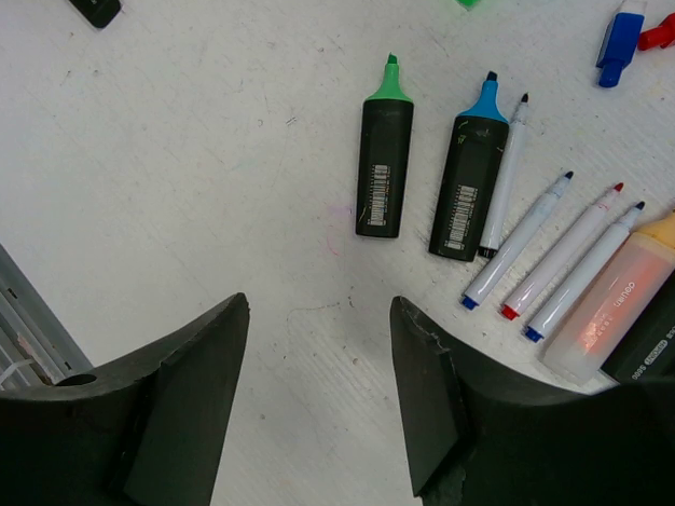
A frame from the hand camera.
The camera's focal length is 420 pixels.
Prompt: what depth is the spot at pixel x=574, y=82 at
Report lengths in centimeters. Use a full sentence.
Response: The estimated depth of the spot at pixel x=574, y=82 from the camera is 22.1 cm.

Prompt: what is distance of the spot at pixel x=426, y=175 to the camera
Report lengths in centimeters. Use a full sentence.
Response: The spot at pixel x=426, y=175 is at a depth of 23.5 cm.

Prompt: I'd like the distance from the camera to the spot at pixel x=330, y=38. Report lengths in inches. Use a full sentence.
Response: The spot at pixel x=330, y=38 lies at roughly 9.8 in from the camera.

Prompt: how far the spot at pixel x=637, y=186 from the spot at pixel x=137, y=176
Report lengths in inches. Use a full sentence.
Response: The real-world distance between the spot at pixel x=637, y=186 and the spot at pixel x=137, y=176 is approximately 11.3 in.

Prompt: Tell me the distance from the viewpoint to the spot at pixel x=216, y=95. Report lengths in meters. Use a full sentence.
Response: Looking through the camera, the spot at pixel x=216, y=95 is about 0.262 m away.

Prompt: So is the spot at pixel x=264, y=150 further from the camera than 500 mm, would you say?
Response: nope

